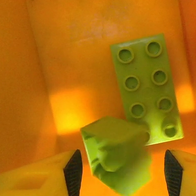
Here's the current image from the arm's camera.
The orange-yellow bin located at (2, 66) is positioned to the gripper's left.
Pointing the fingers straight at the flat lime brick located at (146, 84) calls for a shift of 14 millimeters to the right and 23 millimeters up.
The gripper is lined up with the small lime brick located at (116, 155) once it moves 3 millimeters to the left and 1 millimeter up.
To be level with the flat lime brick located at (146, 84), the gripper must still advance 34 millimeters.
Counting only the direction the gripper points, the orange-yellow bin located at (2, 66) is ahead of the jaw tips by 20 millimeters.
